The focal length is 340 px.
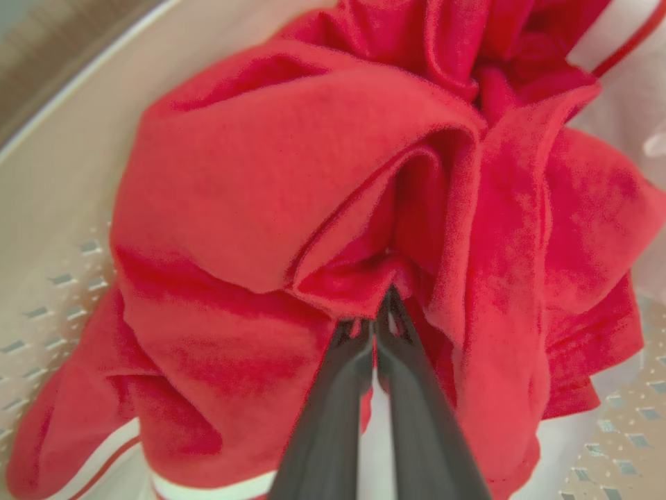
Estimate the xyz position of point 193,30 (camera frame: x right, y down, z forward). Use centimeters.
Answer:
(-4.0, -6.3, 10.1)

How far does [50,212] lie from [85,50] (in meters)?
0.049

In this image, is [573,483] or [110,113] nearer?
[110,113]

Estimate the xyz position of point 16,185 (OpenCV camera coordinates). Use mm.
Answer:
(-82, -17, 93)

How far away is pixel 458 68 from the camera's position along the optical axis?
97 millimetres

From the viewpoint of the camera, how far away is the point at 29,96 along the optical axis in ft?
0.281

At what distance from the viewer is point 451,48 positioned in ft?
0.311

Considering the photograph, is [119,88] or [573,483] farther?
[573,483]

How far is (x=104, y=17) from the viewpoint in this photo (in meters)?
0.087

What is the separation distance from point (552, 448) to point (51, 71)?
22.6 cm

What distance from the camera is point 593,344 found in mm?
123

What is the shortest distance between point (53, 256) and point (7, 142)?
4.5 cm

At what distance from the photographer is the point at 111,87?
0.097 metres

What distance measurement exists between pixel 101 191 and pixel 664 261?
0.202 m

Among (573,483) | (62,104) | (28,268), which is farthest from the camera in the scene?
(573,483)

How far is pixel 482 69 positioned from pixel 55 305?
166mm

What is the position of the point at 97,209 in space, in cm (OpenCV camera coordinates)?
(-8.0, -1.4, 12.1)

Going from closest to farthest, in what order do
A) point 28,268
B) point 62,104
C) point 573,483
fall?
point 62,104 → point 28,268 → point 573,483

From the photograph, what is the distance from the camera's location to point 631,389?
131mm

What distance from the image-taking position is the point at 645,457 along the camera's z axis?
0.115m

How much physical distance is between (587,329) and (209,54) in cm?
16.7

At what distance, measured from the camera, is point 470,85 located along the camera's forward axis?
0.098 metres
